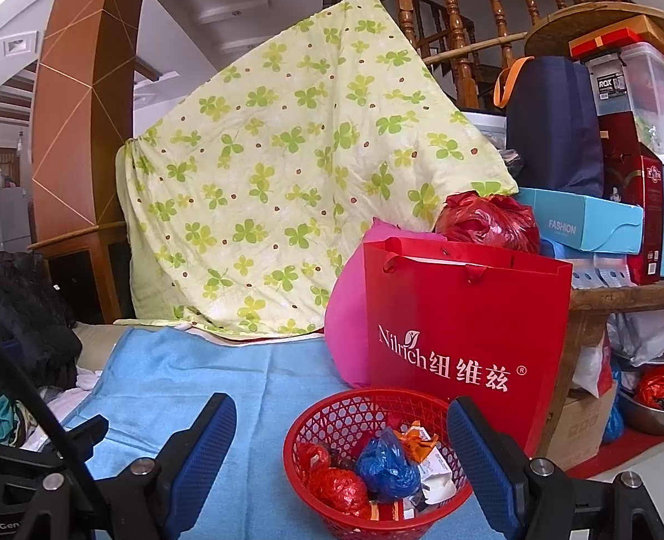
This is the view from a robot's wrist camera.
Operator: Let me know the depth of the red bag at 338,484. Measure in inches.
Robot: 13.0 inches
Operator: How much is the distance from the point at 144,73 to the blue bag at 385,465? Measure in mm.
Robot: 4598 millimetres
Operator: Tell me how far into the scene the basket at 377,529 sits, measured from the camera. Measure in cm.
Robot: 24.9 centimetres
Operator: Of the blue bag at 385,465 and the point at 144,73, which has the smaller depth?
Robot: the blue bag at 385,465
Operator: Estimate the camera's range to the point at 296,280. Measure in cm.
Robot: 124.9 centimetres
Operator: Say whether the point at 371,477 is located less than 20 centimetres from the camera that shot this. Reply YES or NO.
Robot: NO
